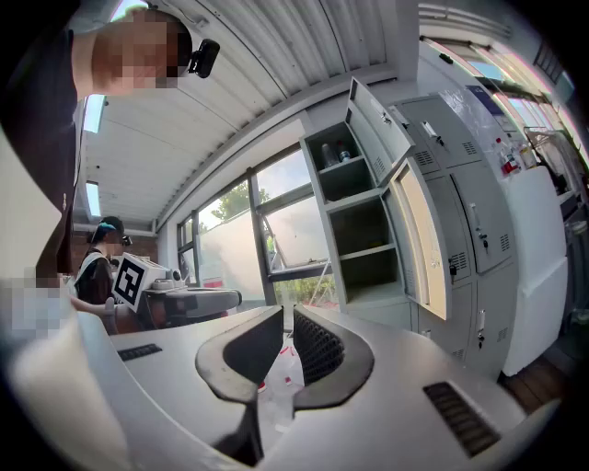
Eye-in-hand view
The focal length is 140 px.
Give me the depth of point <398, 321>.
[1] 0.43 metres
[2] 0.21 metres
[1]
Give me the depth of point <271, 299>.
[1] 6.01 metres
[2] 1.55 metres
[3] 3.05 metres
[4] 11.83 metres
[2]
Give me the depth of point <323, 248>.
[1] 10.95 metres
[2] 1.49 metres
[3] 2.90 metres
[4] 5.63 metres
[2]
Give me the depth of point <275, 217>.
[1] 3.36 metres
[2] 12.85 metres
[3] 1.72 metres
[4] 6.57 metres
[3]
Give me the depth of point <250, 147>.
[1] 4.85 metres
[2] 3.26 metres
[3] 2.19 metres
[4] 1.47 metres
[4]
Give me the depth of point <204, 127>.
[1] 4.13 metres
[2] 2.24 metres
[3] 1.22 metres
[3]
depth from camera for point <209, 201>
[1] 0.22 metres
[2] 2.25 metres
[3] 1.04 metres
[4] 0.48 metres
[2]
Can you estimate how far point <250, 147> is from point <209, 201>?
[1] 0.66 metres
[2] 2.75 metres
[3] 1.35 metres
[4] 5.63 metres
[3]
